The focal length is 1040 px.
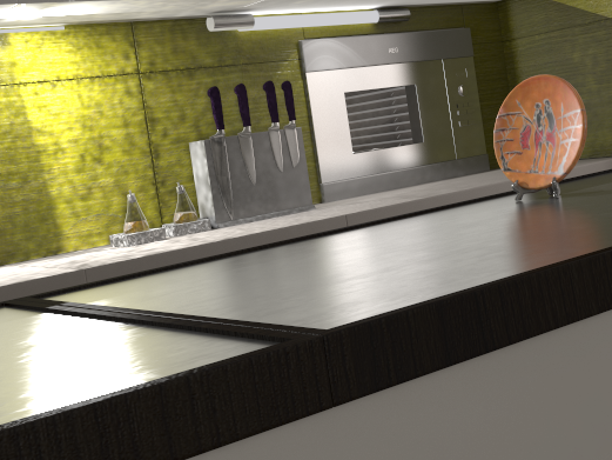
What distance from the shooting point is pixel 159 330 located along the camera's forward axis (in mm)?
934

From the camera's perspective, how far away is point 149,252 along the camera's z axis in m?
2.25

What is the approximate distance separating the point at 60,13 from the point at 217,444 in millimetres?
1836

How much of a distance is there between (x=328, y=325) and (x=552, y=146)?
87 centimetres

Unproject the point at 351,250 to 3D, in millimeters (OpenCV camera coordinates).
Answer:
(58, 25, 1313)

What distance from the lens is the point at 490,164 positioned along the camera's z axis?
3.36 metres

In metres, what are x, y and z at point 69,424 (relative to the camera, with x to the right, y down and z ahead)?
(-0.14, 0.12, 0.66)

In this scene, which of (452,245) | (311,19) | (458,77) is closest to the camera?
(452,245)

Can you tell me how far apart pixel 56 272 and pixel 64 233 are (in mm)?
461

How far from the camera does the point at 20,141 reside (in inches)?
98.7

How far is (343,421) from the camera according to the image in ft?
2.56

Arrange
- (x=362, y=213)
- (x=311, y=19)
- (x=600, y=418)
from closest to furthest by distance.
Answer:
1. (x=600, y=418)
2. (x=362, y=213)
3. (x=311, y=19)

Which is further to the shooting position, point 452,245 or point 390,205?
point 390,205

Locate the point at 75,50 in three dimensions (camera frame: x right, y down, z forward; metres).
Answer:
(-0.56, -0.44, 2.58)

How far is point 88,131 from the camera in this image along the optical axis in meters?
2.60

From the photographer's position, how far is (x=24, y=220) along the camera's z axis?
2.51 m

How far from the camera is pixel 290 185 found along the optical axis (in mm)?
2745

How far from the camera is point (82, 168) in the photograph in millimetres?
2590

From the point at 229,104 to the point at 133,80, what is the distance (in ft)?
0.92

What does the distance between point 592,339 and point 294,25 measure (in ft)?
6.87

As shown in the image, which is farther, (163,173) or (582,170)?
(582,170)

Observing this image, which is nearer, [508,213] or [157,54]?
[508,213]

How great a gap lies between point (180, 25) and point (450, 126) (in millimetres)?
956
